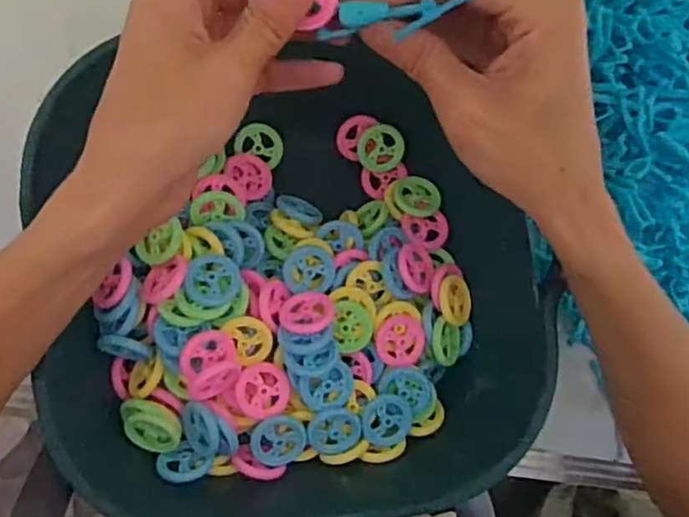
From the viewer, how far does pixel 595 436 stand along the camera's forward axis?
17.38 inches

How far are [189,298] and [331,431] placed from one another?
0.346 ft

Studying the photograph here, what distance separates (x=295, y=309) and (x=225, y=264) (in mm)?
45

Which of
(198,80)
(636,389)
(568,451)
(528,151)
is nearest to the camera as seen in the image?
(198,80)

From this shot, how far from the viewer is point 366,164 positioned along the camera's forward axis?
1.355 feet

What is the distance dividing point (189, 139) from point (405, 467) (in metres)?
0.22

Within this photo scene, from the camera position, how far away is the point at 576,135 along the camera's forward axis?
0.875 feet

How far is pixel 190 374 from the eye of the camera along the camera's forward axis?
0.33 metres

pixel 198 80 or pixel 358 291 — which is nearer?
pixel 198 80

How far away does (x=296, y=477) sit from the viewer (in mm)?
356

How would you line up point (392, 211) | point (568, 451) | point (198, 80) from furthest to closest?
point (568, 451) > point (392, 211) > point (198, 80)

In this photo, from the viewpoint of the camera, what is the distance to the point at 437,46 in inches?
10.70

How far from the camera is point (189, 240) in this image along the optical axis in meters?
0.35

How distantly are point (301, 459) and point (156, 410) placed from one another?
0.276 feet

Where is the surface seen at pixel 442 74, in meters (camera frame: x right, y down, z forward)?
(0.040, -0.076, 0.271)

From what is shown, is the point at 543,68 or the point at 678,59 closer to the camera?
the point at 543,68

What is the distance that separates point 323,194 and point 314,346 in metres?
0.14

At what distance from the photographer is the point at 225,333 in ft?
1.12

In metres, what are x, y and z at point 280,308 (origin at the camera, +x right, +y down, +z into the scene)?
(-0.035, 0.028, 0.358)

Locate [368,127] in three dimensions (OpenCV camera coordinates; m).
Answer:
(0.015, -0.081, 0.409)

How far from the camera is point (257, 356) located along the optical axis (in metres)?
0.35

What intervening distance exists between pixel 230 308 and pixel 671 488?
26.9cm

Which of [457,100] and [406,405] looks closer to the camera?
[457,100]
